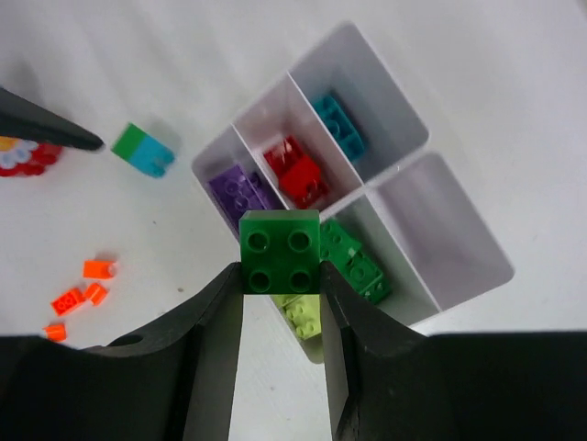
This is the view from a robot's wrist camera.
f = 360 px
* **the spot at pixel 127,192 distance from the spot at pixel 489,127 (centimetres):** 36.2
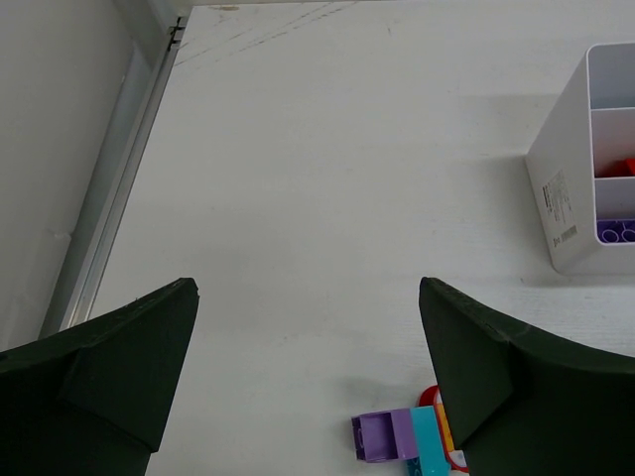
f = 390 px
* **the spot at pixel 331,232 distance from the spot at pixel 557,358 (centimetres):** 33.5
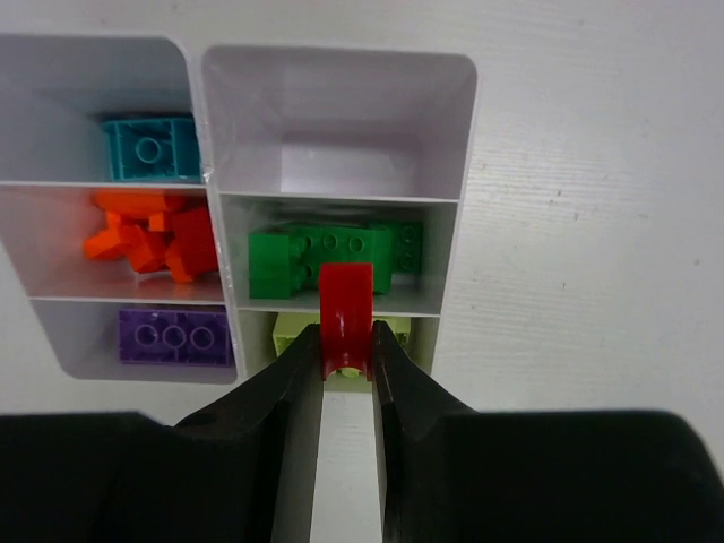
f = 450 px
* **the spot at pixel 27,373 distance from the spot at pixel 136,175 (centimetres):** 16.9
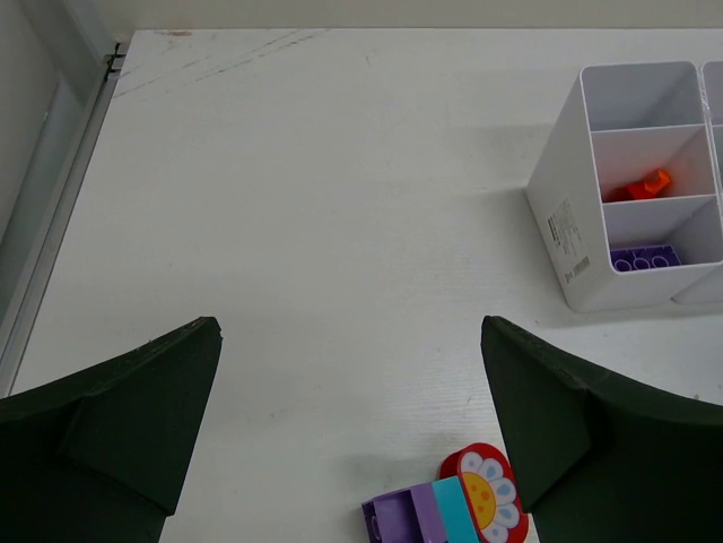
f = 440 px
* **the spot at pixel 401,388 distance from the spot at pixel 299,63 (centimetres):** 40.4
